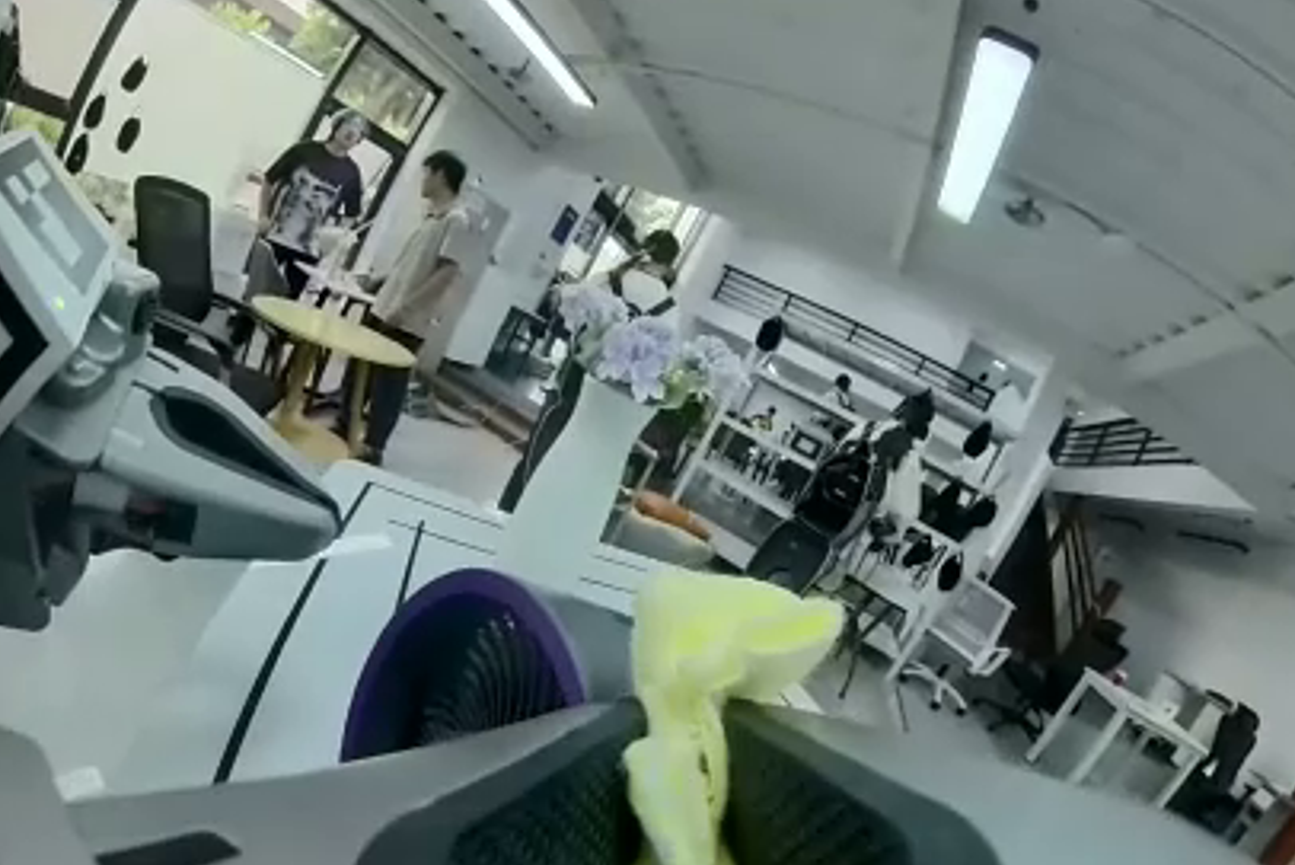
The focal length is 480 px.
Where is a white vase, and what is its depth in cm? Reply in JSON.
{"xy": [566, 505], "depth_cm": 44.2}
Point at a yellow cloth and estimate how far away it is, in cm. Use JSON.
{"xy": [709, 636], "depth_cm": 10.1}
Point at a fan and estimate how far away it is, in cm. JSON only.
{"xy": [480, 652], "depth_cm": 16.9}
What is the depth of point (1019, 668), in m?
2.949
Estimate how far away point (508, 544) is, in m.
0.455
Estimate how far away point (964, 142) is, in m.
1.563
